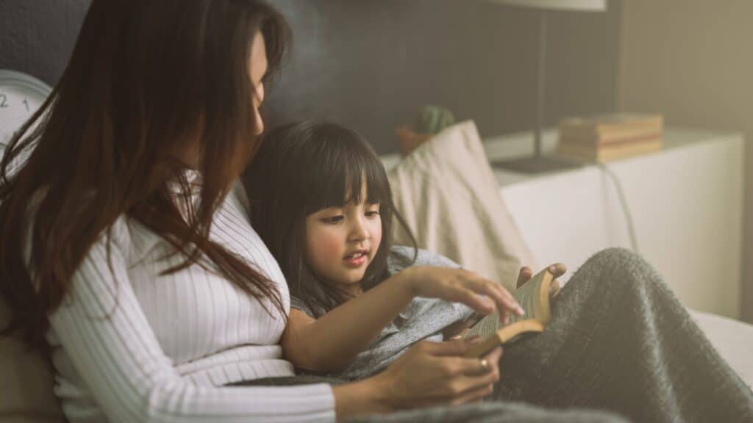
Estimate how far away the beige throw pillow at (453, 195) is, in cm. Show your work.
Edges: (441, 131), (510, 290)
Real size ≈ 33.6 cm
Size in the image = √((510 − 441)² + (290 − 131)²) = 173 px
Focal length ≈ 770 px
Depth = focal length × real size ÷ size in the image = 770 × 33.6 ÷ 173 = 149.5 cm
